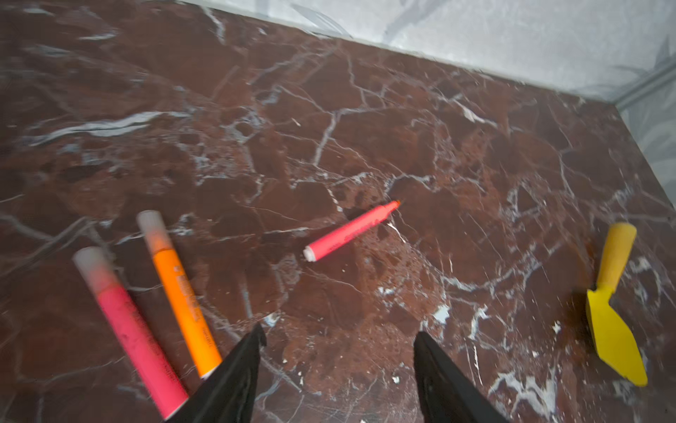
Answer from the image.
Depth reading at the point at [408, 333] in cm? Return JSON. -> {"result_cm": 23.1}
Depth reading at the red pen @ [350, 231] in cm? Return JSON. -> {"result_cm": 23.9}
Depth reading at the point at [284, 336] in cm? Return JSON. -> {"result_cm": 20.3}
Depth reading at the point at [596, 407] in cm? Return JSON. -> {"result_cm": 25.8}
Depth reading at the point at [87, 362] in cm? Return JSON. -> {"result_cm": 16.6}
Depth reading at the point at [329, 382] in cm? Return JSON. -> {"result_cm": 20.0}
